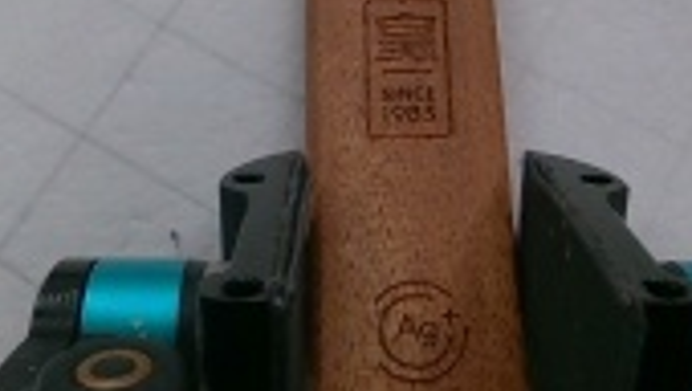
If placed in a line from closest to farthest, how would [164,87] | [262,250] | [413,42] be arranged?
[262,250]
[413,42]
[164,87]

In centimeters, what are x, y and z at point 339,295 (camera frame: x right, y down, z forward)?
(-0.1, 1.0, 9.0)

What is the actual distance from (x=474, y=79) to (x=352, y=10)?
0.016 meters

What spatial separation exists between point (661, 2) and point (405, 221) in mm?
60

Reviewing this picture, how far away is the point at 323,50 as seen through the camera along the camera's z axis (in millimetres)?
100

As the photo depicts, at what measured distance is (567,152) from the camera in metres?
0.119

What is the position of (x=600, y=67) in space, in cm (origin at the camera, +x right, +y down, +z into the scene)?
(3.5, -1.8, 12.3)

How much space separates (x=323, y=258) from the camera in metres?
0.092

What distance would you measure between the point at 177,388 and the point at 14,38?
0.077 metres

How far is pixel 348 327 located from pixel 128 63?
0.056 meters

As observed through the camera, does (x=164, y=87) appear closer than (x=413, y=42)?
No

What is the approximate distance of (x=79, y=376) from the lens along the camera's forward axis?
2.64 inches

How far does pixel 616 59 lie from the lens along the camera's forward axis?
0.404ft

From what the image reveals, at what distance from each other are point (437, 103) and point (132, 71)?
0.048 metres

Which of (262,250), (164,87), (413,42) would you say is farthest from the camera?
(164,87)

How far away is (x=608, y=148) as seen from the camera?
0.390ft

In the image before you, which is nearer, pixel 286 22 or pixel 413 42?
pixel 413 42

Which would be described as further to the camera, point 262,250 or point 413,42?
point 413,42

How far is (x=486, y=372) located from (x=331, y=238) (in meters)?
0.021

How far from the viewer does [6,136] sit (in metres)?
0.119

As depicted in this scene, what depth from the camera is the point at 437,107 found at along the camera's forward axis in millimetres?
97

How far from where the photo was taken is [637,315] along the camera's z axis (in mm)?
68

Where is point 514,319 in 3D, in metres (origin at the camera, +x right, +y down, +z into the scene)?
(0.017, 0.012, 0.089)
